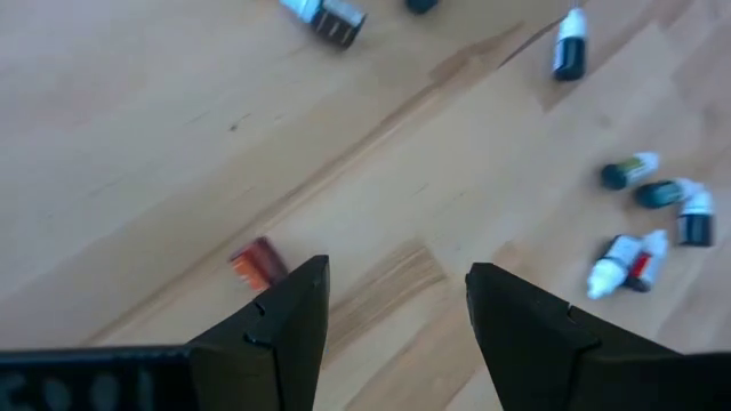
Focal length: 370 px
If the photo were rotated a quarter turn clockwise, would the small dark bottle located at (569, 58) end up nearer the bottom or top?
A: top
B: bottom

B

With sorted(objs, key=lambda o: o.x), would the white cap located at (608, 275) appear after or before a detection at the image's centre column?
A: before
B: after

B

